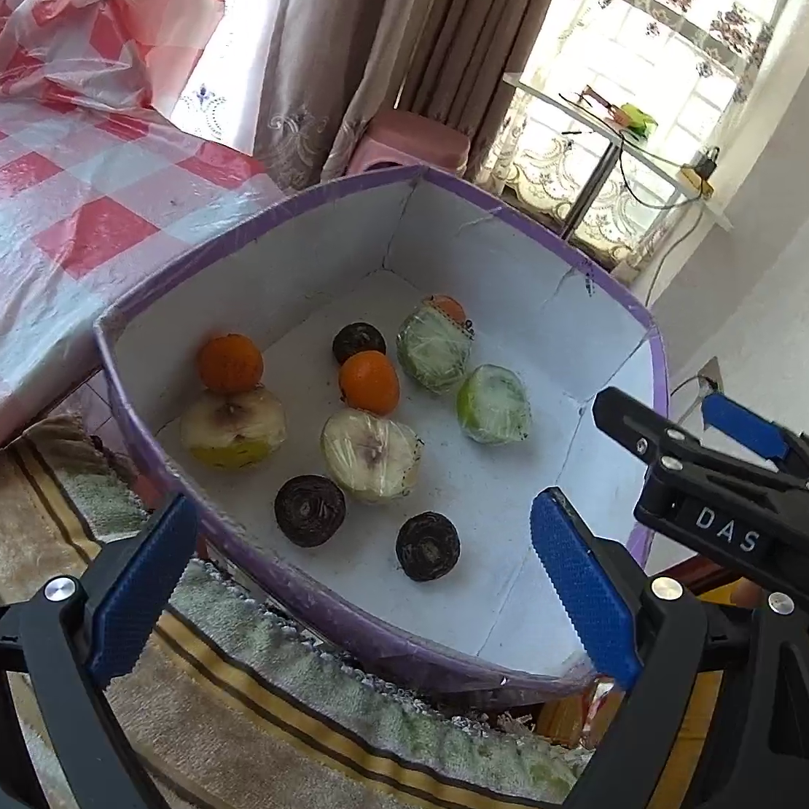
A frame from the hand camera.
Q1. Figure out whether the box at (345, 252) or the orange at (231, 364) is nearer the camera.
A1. The orange is closer.

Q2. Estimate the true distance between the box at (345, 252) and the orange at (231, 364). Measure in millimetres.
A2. My estimate is 147 millimeters.

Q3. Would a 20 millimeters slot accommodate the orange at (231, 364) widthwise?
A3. no

